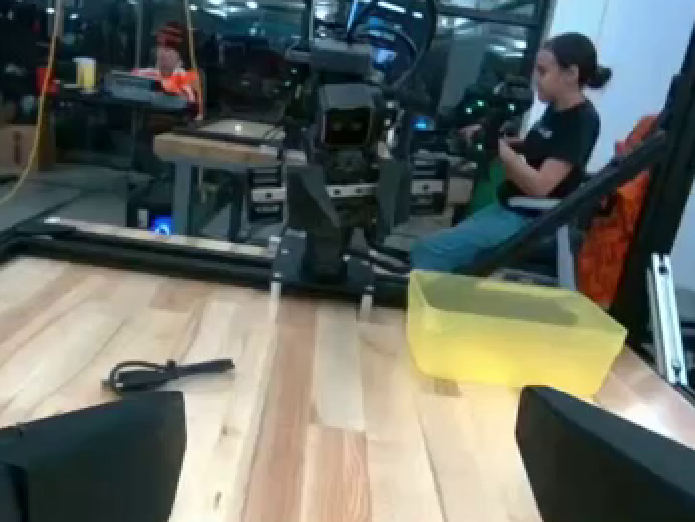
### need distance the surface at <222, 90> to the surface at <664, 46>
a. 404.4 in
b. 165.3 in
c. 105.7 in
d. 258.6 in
c

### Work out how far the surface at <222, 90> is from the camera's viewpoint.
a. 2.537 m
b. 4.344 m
b

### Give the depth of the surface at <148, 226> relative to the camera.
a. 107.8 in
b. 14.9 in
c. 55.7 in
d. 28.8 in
a

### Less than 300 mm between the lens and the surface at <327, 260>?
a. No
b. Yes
a

